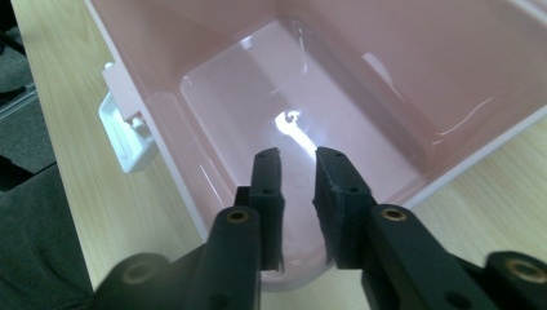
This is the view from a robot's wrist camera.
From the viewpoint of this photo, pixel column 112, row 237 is 239 mm away.
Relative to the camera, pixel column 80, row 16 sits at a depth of 338 mm.
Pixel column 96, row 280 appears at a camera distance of 228 mm.
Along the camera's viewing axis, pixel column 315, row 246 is 213 mm out.
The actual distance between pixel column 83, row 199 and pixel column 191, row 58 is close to 165 mm.
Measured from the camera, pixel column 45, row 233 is 329 mm away.
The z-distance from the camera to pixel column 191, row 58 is 270 mm.
